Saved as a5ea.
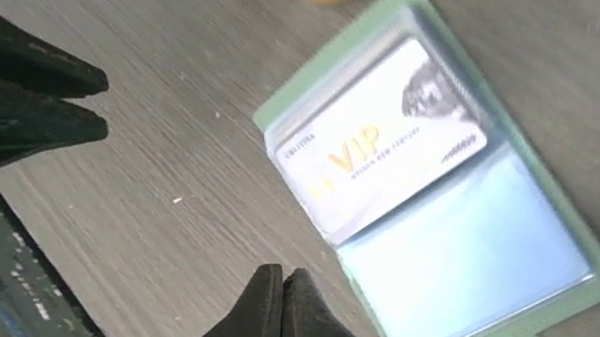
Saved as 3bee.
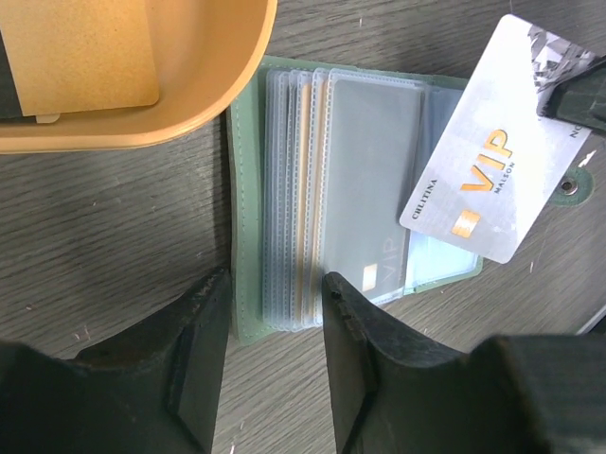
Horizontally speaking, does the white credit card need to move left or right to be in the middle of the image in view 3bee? left
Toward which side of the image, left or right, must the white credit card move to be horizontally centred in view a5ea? left
